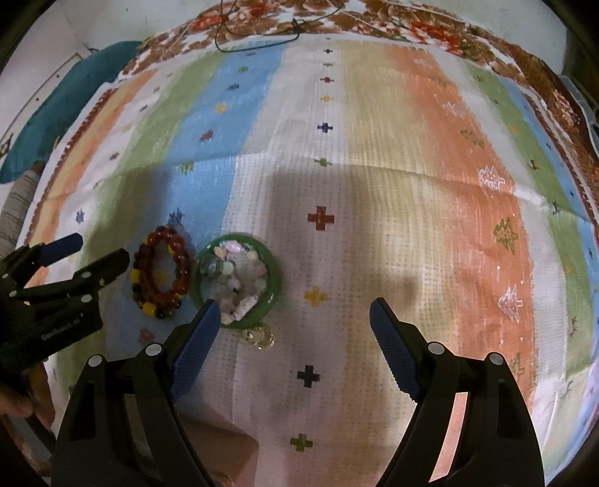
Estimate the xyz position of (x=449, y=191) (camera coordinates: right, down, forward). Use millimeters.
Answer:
(142, -50, 179)

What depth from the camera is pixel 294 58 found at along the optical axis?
30.1 cm

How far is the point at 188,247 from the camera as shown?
0.614ft

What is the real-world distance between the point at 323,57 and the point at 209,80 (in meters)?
0.200

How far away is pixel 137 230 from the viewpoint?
7.92 inches

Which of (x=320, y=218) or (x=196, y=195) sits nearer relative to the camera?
(x=320, y=218)

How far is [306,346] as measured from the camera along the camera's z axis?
147 millimetres

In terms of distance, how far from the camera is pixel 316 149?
20.8 cm

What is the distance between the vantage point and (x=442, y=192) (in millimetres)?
180

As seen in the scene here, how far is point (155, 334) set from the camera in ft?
0.525

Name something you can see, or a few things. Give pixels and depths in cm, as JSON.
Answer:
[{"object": "small gold charm", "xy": [258, 338], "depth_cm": 15.3}]

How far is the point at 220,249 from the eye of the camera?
0.176 m

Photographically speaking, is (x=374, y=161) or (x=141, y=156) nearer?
(x=374, y=161)

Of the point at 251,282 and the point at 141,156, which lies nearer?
the point at 251,282

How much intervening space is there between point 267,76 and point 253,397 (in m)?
0.394

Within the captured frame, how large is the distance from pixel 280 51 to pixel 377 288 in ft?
1.443

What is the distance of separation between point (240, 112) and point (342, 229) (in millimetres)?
201

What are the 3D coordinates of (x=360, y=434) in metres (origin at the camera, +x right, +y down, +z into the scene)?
(0.043, 0.132, 0.116)
